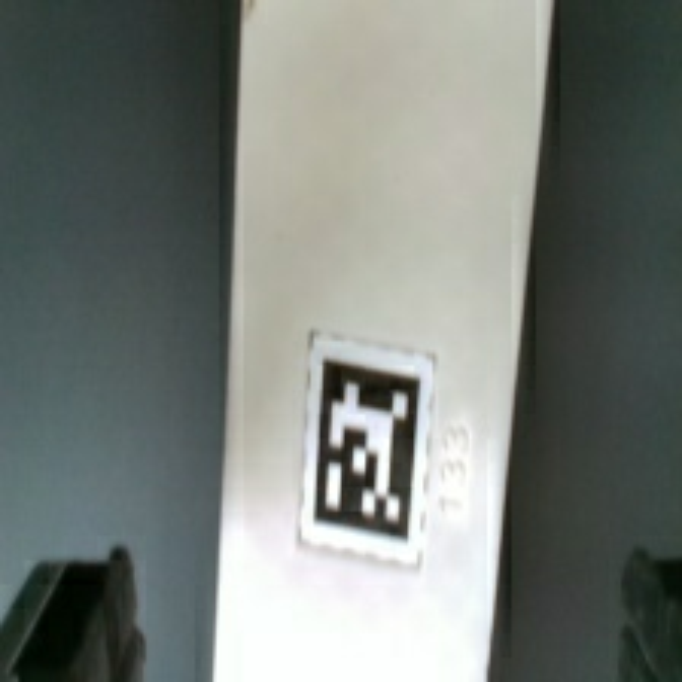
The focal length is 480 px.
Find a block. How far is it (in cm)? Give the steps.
Position in the image: (382, 305)
Edges: (231, 334), (520, 346)
Size in pixels = sqrt((520 - 231)^2 + (346 - 334)^2) = 289 px
Physical size ≈ 6.0 cm
Depth = focal length * physical size / size in pixels = 480 * 6.0 / 289 = 10.0 cm
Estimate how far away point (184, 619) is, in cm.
13.8
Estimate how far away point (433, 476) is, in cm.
10.2
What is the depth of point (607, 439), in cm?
13.1
